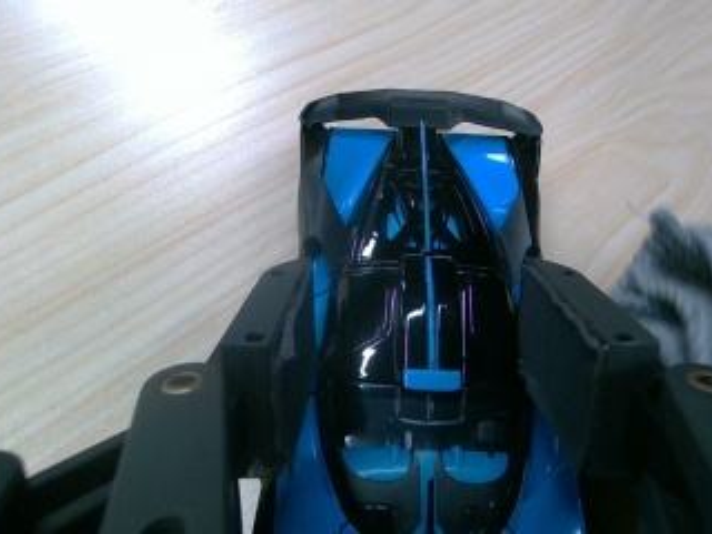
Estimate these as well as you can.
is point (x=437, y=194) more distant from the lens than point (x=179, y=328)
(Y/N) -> N
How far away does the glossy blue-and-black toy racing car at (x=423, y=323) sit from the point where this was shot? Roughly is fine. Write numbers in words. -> nine centimetres
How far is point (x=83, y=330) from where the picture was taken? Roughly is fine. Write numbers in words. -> thirteen centimetres
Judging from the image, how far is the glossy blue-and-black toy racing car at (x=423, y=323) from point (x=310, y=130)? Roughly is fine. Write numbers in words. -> six centimetres
